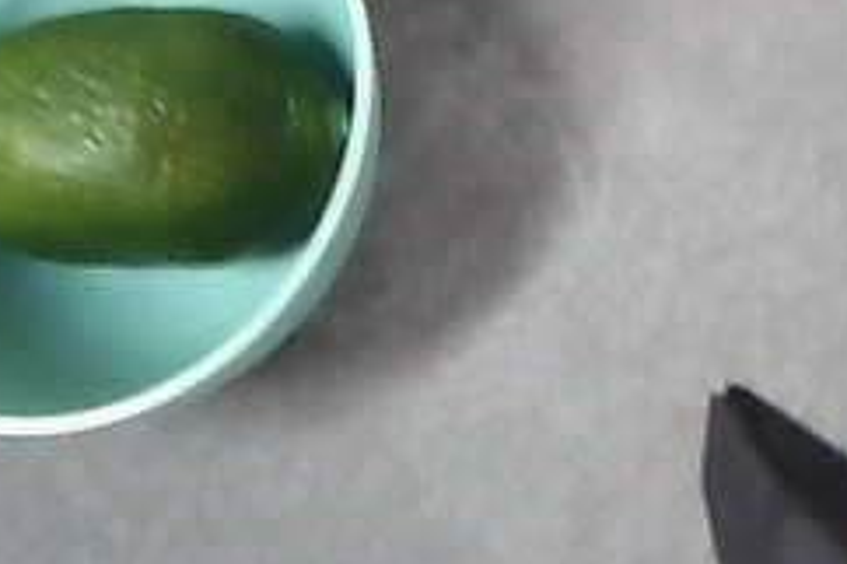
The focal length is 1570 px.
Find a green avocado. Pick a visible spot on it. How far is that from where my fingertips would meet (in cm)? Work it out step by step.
Where the fingertips would meet: at (320, 444), depth ~ 12.3 cm
Green avocado: at (106, 138), depth ~ 29.1 cm
Ahead = object depth - fingertip depth = 29.1 - 12.3 = 16.8 cm
Right of the fingertips ~ -3.8 cm
Down from the fingertips ~ -1.6 cm
Total distance = sqrt(ahead**2 + right**2 + down**2) = sqrt(16.8**2 + (-3.8)**2 + (-1.6)**2) = 17.3 cm
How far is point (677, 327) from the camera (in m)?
0.30
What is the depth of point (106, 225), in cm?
29.4
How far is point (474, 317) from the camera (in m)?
0.31
